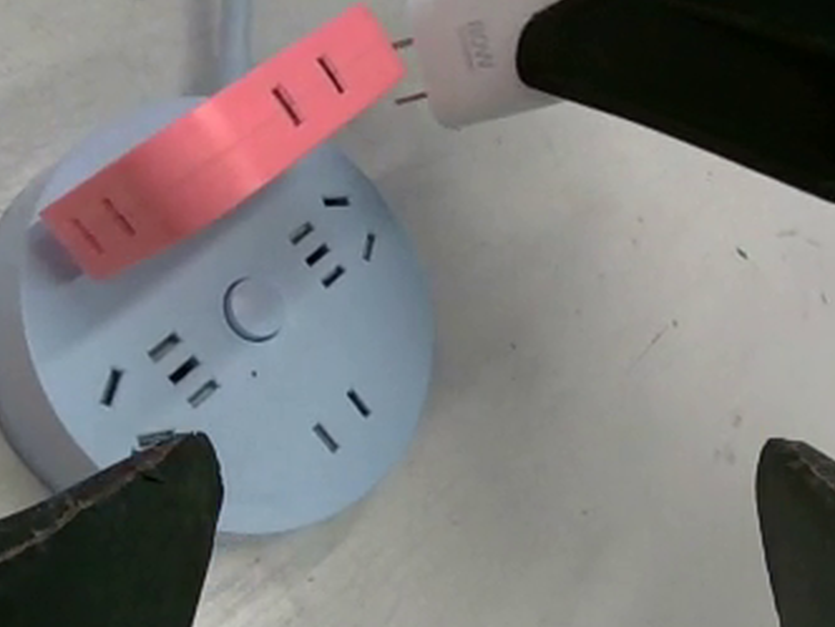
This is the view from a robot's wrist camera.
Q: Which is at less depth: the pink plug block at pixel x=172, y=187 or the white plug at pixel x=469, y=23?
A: the pink plug block
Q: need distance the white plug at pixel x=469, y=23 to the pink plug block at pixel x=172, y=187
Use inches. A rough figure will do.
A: 3 in
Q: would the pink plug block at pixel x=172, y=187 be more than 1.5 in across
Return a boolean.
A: false
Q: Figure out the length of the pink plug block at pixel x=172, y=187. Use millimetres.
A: 70 mm
